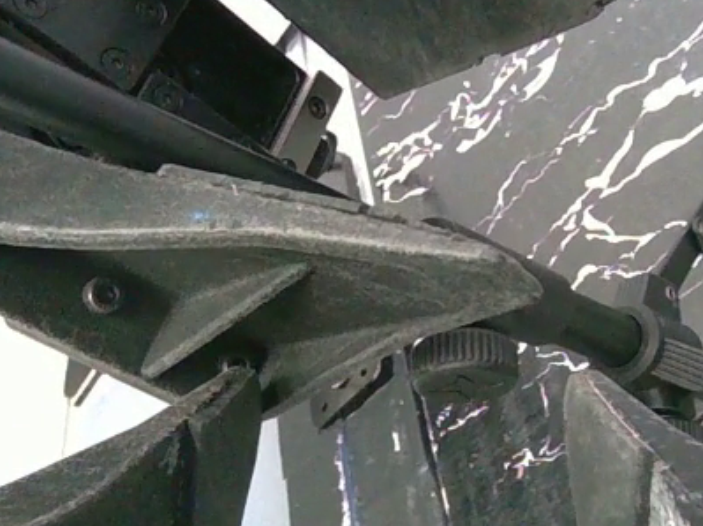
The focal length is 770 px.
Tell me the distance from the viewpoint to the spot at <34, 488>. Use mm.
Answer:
91 mm, roughly.
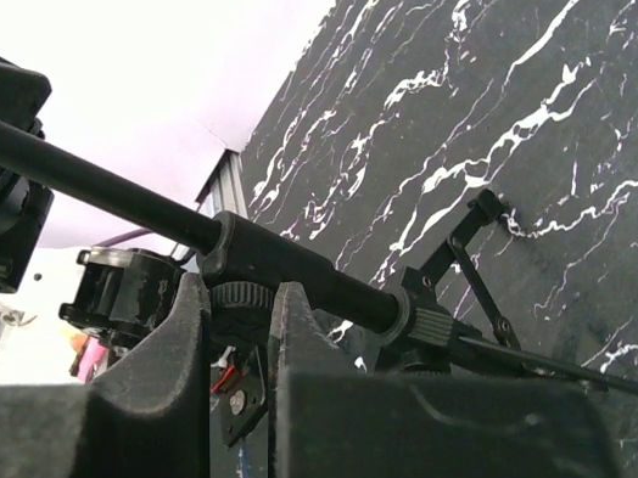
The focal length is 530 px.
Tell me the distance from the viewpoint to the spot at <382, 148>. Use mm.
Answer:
404 mm, roughly.
